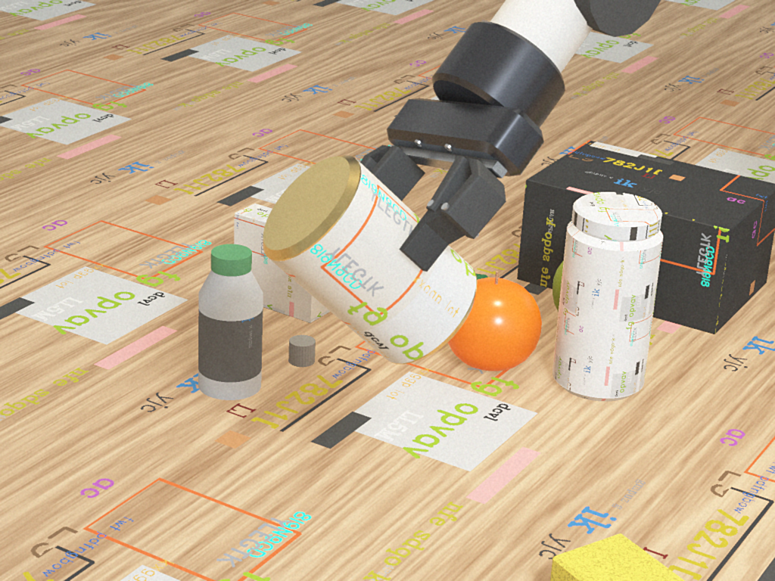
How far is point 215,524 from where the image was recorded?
110.6cm

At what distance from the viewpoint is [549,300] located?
1453 mm

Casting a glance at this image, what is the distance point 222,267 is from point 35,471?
0.652 ft

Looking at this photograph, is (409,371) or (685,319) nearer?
(409,371)

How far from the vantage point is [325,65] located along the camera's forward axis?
6.687 ft

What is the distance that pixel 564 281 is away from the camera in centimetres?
127.3

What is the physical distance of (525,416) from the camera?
1262 mm

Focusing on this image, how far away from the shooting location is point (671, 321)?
142.4cm

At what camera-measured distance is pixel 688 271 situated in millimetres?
1399

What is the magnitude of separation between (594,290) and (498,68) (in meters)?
0.328

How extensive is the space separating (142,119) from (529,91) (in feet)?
3.060

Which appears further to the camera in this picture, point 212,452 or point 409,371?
point 409,371

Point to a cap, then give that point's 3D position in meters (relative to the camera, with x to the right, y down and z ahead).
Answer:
(302,350), at (-0.066, 0.047, 1.310)

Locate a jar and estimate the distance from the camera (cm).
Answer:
[607, 296], 124.7 cm

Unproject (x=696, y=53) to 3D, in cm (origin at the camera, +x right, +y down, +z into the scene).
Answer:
(39.7, -30.4, 216.7)

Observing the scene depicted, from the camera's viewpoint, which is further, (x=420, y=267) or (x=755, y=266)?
(x=755, y=266)

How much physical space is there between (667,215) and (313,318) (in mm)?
304

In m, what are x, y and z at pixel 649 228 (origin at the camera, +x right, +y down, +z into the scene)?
(0.192, -0.046, 1.235)

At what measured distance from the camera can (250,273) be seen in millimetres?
1242
